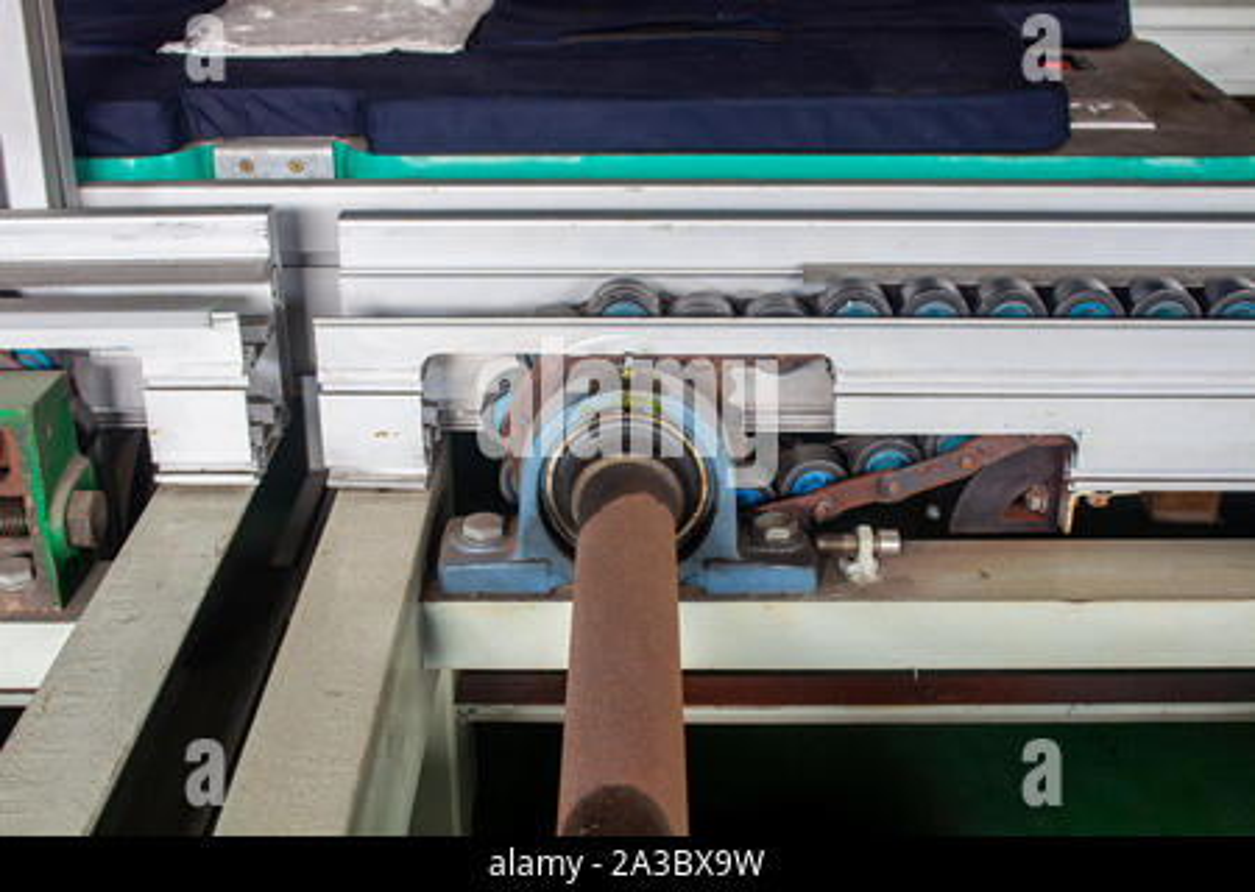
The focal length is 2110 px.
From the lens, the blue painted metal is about 117.8 centimeters away.
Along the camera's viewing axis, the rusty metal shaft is 91.5 centimeters out.
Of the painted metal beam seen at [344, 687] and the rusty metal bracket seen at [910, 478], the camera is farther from the rusty metal bracket.
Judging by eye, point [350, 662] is 106.3 centimeters from the camera.
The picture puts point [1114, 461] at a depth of 121.1 centimeters.
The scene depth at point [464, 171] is 127.5 centimeters.
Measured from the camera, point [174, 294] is 122.1 centimeters away.
